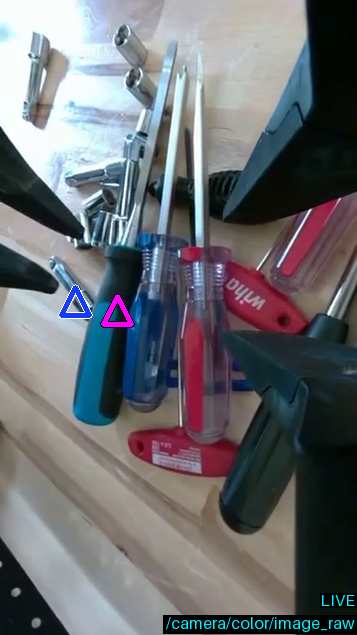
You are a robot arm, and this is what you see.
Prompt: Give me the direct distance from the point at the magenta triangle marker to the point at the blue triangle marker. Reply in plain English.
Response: Roughly 6 centimeters.

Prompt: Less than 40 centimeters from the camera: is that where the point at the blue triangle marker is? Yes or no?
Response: Yes

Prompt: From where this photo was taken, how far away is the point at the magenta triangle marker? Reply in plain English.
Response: Close to 20 centimeters.

